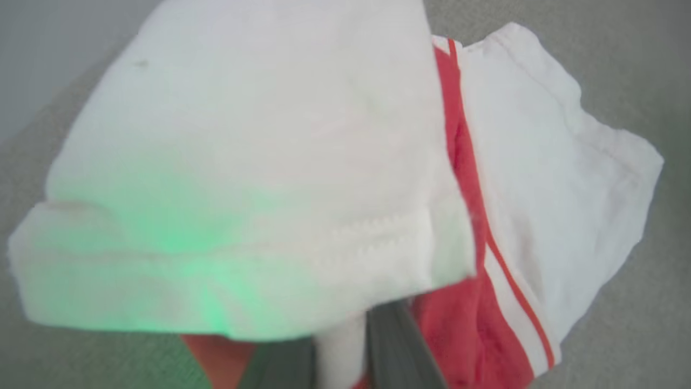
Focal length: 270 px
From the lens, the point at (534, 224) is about 0.13 metres away.
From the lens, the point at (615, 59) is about 0.20 metres away.
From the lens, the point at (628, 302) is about 0.13 metres away.
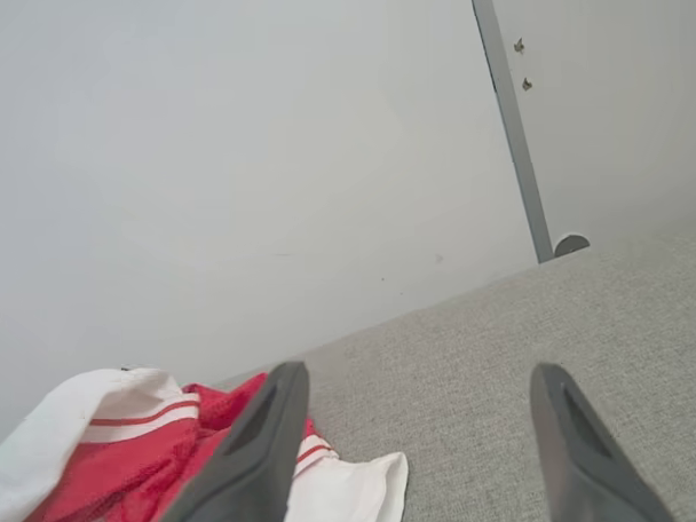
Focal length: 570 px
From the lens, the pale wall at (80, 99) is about 0.49 metres away.
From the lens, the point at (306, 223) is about 0.53 metres away.
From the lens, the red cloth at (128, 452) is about 0.26 metres away.
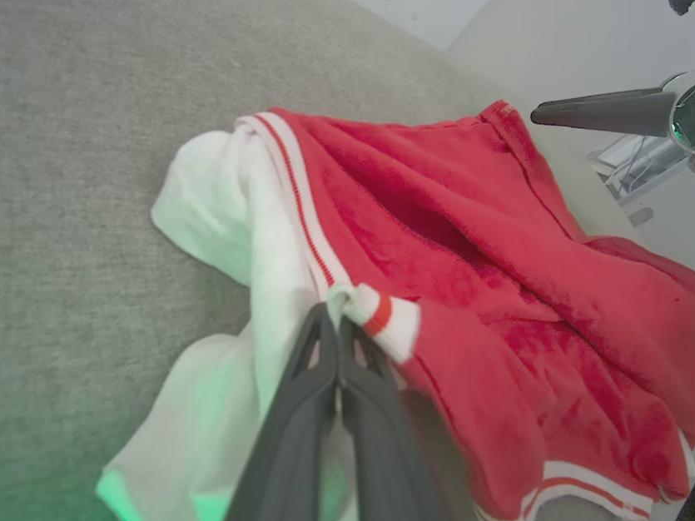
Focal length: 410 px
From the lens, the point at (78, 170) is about 0.13 metres away.
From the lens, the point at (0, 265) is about 0.11 metres away.
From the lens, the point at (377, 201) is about 0.18 metres away.
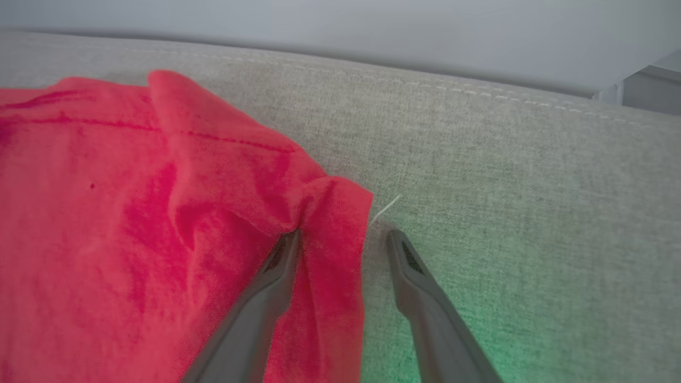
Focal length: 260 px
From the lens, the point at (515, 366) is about 0.09 metres away.
